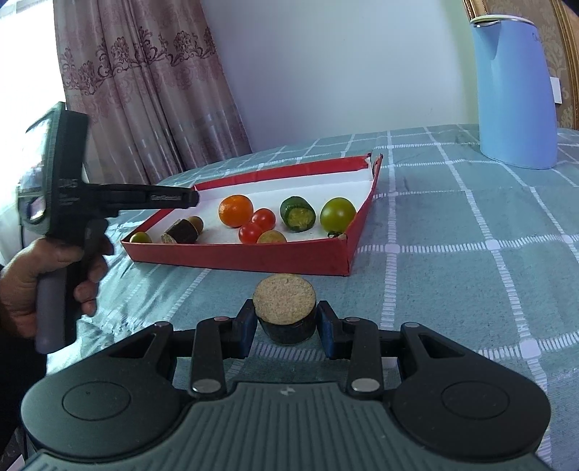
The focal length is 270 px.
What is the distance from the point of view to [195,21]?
41.39 inches

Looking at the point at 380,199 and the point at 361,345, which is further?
the point at 380,199

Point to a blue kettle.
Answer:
(513, 90)

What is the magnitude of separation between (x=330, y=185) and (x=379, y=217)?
0.11 meters

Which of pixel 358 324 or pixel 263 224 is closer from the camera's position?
pixel 358 324

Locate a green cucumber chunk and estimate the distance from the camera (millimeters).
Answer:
[297,214], 272 millimeters

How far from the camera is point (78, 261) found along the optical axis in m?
0.16

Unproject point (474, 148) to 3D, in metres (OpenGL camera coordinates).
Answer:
(0.324, 0.160, -0.364)

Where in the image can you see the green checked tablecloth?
(452, 236)

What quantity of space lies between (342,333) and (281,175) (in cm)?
32.5

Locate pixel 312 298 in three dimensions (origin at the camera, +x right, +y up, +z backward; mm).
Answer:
(12, -27, -124)

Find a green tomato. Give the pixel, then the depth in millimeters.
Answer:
(337,214), 236 millimeters

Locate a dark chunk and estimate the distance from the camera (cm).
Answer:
[180,232], 30.6 cm

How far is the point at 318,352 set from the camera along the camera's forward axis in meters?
0.15

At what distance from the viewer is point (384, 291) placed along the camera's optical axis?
0.588 ft

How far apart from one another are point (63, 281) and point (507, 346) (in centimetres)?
30.4

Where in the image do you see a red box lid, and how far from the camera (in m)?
(253, 259), 0.231 m

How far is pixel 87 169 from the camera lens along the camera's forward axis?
805mm

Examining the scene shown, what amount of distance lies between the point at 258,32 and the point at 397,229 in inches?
50.38

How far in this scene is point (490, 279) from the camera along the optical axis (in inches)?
5.92

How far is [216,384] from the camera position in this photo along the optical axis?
0.06m

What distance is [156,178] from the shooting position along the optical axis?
1038 millimetres

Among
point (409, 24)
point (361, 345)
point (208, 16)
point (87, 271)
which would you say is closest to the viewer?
point (361, 345)
